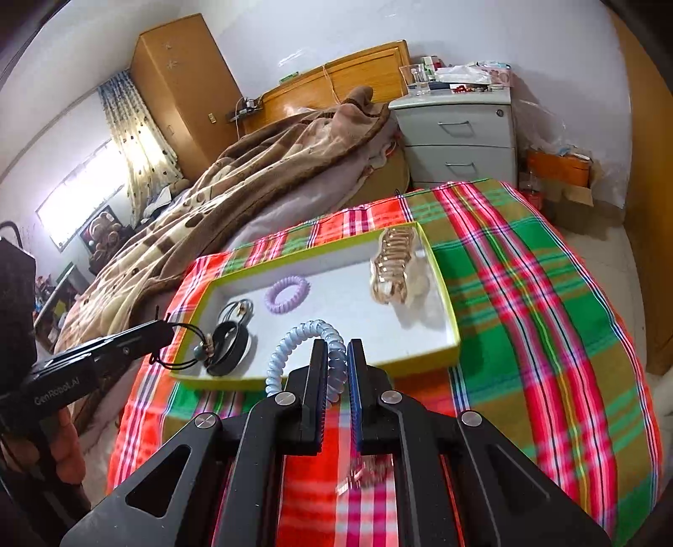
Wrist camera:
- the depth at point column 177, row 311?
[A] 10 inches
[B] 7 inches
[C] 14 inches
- C
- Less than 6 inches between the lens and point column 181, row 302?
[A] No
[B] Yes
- A
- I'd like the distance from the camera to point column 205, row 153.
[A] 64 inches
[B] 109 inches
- A
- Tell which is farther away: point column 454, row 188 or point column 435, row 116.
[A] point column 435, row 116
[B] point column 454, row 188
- A
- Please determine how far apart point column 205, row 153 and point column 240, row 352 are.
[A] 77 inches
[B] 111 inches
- A
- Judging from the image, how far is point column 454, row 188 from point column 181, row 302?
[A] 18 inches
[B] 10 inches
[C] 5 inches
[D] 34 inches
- A
